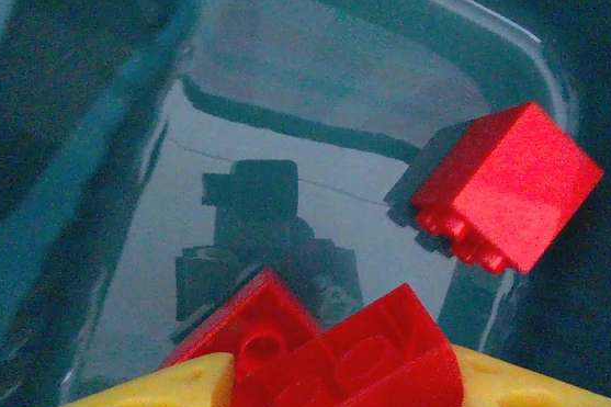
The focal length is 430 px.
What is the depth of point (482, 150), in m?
0.125
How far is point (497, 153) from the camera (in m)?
0.119
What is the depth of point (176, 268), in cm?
13.7
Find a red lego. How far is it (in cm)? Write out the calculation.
Location: (502, 193)
Endpoints: (454, 253), (557, 127)
Span in pixels = sqrt((557 - 454)^2 + (253 - 127)^2) = 163 px
True span ≈ 4.7 cm
Distance = focal length * true span / span in pixels = 430 * 4.7 / 163 = 12.4 cm
